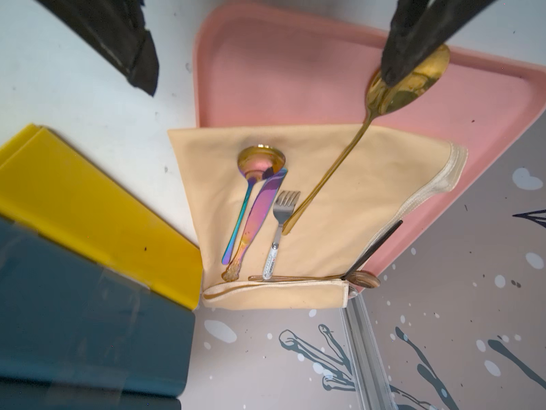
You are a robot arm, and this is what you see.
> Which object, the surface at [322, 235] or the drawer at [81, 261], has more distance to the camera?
The surface at [322, 235].
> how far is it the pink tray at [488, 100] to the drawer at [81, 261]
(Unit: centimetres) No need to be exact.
32 centimetres.
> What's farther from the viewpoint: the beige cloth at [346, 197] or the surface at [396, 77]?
The beige cloth at [346, 197].
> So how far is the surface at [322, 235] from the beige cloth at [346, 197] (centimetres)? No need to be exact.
7 centimetres.
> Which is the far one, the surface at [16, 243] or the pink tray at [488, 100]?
The pink tray at [488, 100].
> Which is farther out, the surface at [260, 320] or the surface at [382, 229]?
The surface at [260, 320].
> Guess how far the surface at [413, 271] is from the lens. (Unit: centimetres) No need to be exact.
37 centimetres.
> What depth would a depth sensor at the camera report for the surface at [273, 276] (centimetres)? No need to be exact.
37 centimetres.
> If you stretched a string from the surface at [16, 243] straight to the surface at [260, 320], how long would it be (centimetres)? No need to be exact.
39 centimetres.
